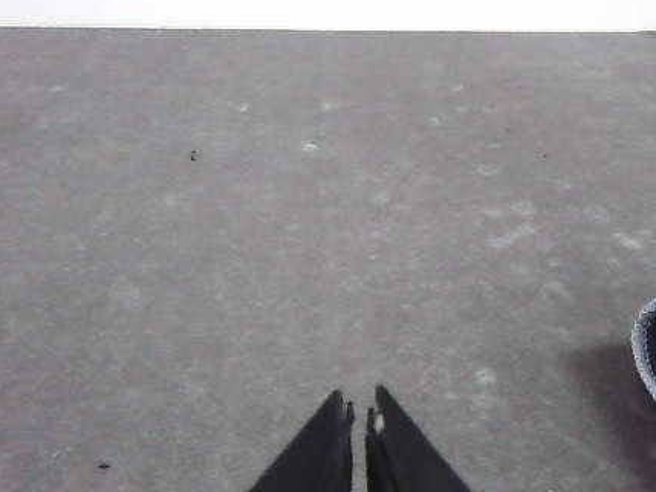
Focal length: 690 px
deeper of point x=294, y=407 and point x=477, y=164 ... Point x=477, y=164.
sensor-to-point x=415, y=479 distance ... 92 mm.
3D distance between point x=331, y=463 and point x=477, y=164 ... 389 mm.
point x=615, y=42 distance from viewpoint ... 694 mm.
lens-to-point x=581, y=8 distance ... 697 mm.
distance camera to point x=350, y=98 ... 554 mm.
